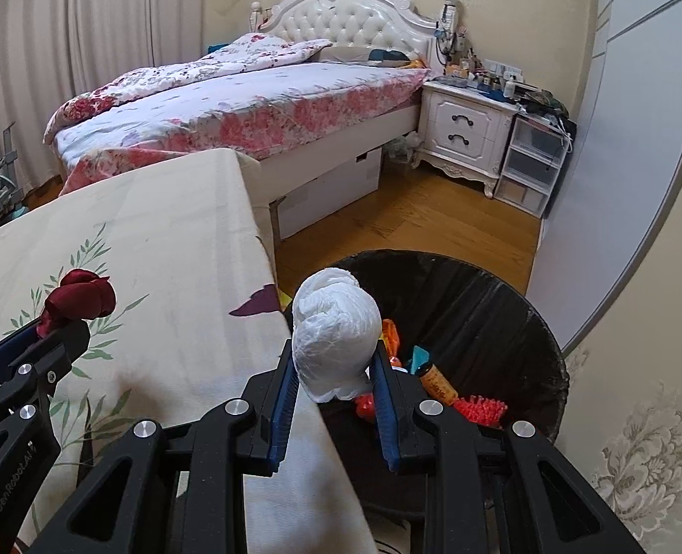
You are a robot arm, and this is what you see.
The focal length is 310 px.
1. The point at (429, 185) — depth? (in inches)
About 63.8 in.
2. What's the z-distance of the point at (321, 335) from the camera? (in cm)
About 9.5 cm.
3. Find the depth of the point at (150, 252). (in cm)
About 22.5 cm.
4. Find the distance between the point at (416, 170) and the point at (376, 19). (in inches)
About 45.7 in.
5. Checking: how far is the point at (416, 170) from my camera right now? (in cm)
About 174.0 cm.
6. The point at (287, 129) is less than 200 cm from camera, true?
Yes.
